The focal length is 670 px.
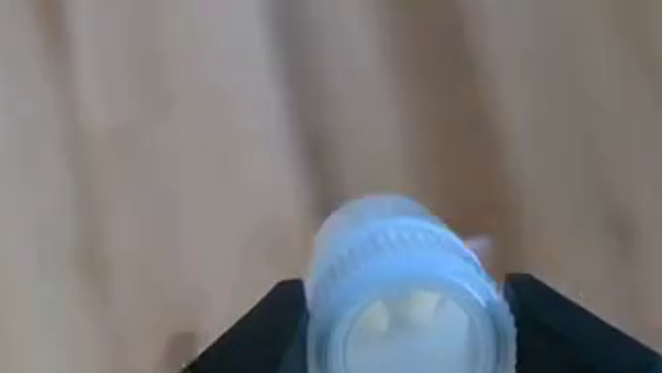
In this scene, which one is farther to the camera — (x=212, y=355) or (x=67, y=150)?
(x=67, y=150)

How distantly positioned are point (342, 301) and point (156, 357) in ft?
0.67

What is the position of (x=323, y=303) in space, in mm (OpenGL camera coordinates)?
(-1, -17, -99)

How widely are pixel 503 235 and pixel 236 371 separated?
0.22 meters

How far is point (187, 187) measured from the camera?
11.38 inches

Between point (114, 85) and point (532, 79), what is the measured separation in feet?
0.60

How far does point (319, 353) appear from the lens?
9.8 cm

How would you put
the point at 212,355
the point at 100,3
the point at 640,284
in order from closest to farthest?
the point at 212,355
the point at 640,284
the point at 100,3

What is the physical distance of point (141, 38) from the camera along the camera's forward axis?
0.30 meters

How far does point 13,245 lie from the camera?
0.946 feet

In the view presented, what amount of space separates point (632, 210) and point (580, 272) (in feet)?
0.12

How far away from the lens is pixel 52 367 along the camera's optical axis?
0.919ft

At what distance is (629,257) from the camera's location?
10.96 inches

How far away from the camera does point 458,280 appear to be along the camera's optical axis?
97 mm

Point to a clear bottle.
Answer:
[408,322]

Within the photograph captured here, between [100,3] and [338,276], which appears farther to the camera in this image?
[100,3]

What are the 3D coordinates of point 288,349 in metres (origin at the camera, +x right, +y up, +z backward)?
(-0.005, -0.020, -0.082)

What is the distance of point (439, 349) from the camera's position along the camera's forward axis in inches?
3.86
